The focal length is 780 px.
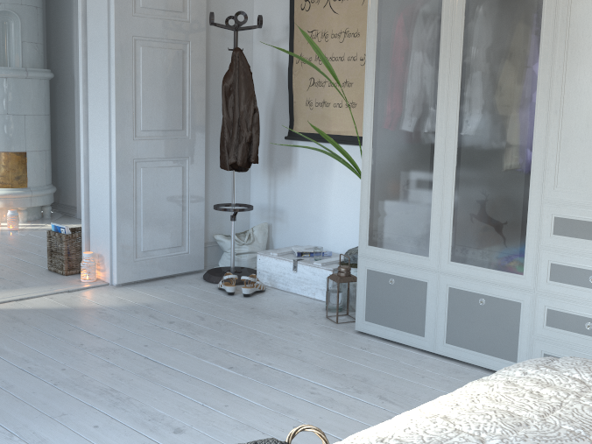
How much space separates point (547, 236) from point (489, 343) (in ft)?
1.85

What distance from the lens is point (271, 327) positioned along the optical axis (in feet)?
13.0

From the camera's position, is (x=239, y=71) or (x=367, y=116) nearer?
(x=367, y=116)

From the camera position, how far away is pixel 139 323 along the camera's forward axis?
3978 mm

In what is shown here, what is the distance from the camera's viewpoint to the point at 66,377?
10.5ft

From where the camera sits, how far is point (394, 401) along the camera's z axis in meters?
3.01

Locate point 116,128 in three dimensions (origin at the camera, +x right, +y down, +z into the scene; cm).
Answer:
(-104, -55, 455)

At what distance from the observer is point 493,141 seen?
5.75 m

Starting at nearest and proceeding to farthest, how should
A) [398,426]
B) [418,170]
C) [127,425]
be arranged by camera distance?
[398,426] → [127,425] → [418,170]

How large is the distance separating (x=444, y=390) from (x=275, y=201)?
2.43 meters

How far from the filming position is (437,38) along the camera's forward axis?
21.5 feet

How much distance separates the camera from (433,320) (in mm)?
3557

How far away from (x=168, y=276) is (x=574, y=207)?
2792 millimetres

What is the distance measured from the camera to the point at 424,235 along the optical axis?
6199 mm

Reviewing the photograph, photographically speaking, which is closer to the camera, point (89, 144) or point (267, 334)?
point (267, 334)

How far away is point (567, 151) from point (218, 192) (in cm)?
275

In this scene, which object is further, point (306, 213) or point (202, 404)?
point (306, 213)

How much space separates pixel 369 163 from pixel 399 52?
3.10 meters

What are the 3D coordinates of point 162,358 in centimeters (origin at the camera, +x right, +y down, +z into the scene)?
(-59, 61, 346)

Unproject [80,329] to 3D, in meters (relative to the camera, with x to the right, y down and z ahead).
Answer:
(-1.06, 0.53, 3.86)

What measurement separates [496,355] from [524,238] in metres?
2.71

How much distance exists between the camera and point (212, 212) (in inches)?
207

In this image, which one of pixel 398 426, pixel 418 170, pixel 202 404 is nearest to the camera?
pixel 398 426
